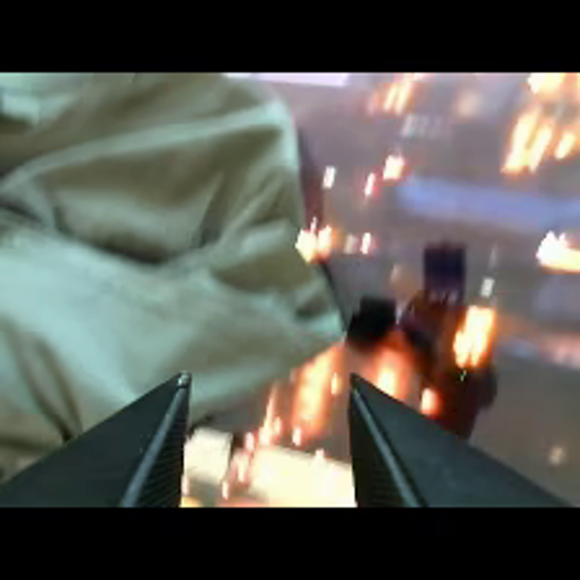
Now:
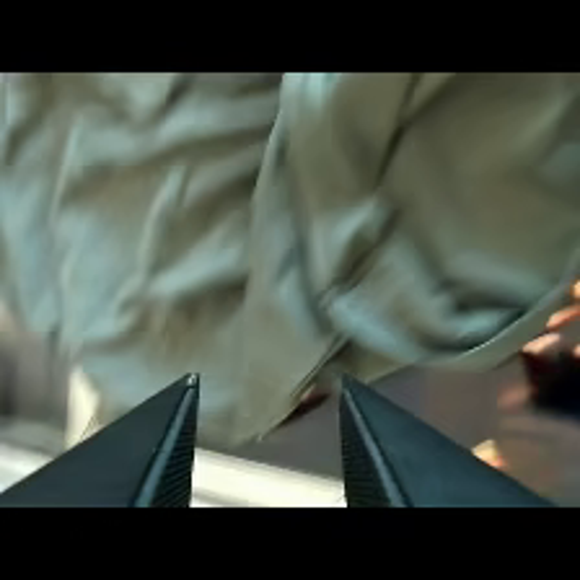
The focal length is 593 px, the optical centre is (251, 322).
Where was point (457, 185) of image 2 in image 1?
[313, 307]
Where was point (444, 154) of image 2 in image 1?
[303, 269]
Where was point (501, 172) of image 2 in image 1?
[358, 305]
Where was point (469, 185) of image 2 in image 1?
[326, 311]
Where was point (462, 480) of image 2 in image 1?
on the gripper
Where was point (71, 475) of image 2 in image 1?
on the gripper
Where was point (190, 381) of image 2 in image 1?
on the gripper
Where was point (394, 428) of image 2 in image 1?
on the gripper
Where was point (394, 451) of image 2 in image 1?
on the gripper
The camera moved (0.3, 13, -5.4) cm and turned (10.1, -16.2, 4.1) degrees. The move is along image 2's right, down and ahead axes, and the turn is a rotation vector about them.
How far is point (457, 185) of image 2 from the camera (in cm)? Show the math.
Same point in image 1: (313, 307)
Lens distortion: small
Corrected for the turn = (313, 307) rotated by (-10.1, 16.2, -4.1) degrees = (497, 404)
Parallax in y = 404 - 185 = 219 px
Pixels from centre = 404 - 322 = 82 px
Depth = (focal length * move down - pixels from centre * move ahead) / parallax = (593 * 13 - 82 * (-5.4)) / 219 = (7709 - (-442.8)) / 219 = 8151.8 / 219 = 37.2 cm
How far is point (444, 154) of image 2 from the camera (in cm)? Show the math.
Same point in image 1: (303, 269)
Lens distortion: small
Corrected for the turn = (303, 269) rotated by (-10.1, 16.2, -4.1) degrees = (481, 364)
Parallax in y = 364 - 154 = 210 px
Pixels from centre = 364 - 322 = 42 px
Depth = (focal length * move down - pixels from centre * move ahead) / parallax = (593 * 13 - 42 * (-5.4)) / 210 = (7709 - (-226.8)) / 210 = 7935.8 / 210 = 37.8 cm
